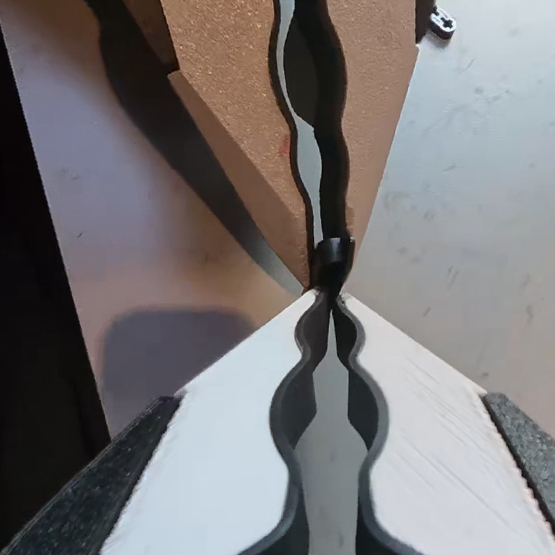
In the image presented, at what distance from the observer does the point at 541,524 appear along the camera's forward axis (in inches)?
2.53

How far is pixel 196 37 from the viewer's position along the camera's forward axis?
0.124 m

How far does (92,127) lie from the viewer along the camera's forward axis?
7.58 inches

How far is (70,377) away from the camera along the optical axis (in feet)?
0.830

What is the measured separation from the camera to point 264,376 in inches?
3.96

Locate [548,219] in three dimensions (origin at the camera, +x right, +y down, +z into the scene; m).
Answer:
(0.103, -0.021, 0.189)

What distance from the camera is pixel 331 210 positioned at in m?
0.147

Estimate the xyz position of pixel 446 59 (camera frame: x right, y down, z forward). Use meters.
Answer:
(0.069, -0.084, 0.212)

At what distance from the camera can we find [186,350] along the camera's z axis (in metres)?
0.165

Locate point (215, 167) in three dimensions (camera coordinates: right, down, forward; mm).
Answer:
(-20, -36, 190)

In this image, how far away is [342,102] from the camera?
13.4 cm

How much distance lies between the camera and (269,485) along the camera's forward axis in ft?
0.244
